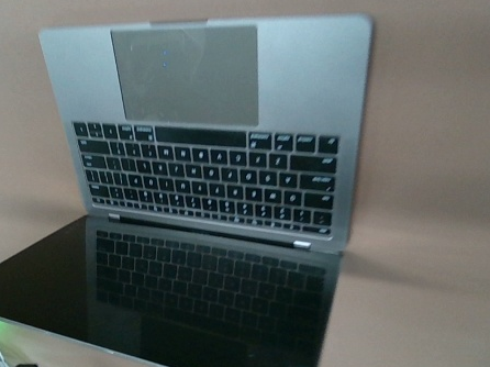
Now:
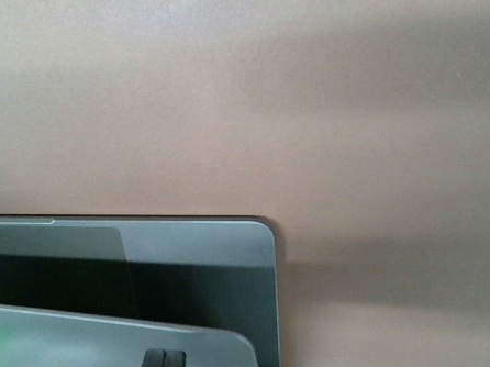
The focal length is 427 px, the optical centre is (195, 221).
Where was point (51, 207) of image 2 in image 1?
[204, 15]
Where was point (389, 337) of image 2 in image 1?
[442, 117]
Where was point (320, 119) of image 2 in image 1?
out of view
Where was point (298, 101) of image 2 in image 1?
out of view
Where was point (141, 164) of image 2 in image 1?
out of view
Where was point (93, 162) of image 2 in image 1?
out of view
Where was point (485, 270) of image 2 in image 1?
out of view
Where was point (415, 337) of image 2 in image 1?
[461, 116]
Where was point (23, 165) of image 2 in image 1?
out of view
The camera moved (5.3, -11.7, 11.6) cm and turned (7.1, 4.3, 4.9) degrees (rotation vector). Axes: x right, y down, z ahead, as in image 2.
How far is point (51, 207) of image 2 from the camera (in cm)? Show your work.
Same point in image 1: (204, 15)
Lens distortion: small
Without the rotation = (204, 15) rotated by (-7.1, -4.3, -4.9) degrees = (158, 78)
Disparity in y = 78 − 207 = -129 px
Pixels from centre = 78 − 221 = -143 px
Depth = (focal length × move down − pixels from centre × move ahead) / disparity = (427 × (-11.7) − (-143) × 11.6) / (-129) = (-4995.9 − (-1658.8)) / (-129) = -3337.1 / (-129) = 25.9 cm
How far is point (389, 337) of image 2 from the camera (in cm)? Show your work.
Same point in image 1: (442, 117)
Lens distortion: small
Without the rotation = (442, 117) rotated by (-7.1, -4.3, -4.9) degrees = (389, 157)
Disparity in y = 157 − 337 = -180 px
Pixels from centre = 157 − 221 = -64 px
Depth = (focal length × move down − pixels from centre × move ahead) / disparity = (427 × (-11.7) − (-64) × 11.6) / (-180) = (-4995.9 − (-742.4)) / (-180) = -4253.5 / (-180) = 23.6 cm
